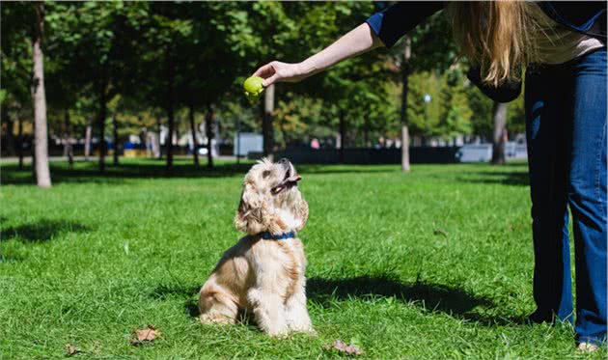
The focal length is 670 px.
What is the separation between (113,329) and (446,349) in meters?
2.09

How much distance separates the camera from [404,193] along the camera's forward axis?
1390cm

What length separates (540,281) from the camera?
14.6ft

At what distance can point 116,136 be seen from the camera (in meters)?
40.2

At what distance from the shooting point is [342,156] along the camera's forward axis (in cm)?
4472

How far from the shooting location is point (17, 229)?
8.74 m

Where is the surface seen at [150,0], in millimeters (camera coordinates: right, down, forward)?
(-4791, -5587, 20875)

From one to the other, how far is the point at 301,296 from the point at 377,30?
1787 mm

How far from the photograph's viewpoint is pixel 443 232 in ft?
26.7

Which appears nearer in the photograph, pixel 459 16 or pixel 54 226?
pixel 459 16

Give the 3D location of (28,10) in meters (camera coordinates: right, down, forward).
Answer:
(-7.54, -4.65, 18.34)

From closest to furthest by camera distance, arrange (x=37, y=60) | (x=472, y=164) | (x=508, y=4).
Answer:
(x=508, y=4), (x=37, y=60), (x=472, y=164)

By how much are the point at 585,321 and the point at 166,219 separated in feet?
21.6

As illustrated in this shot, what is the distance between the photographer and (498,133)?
1468 inches

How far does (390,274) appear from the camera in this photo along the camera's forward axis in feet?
19.2

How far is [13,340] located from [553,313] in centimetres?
340

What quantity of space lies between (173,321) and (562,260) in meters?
2.59

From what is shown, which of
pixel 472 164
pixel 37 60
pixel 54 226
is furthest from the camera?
pixel 472 164

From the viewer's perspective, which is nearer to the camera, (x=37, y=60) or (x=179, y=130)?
(x=37, y=60)

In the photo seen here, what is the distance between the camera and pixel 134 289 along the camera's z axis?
532 centimetres

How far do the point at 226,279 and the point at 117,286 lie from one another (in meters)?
1.30

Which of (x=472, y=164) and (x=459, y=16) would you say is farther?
(x=472, y=164)

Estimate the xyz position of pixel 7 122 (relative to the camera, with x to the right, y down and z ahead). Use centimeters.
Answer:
(-2219, -433, 5016)
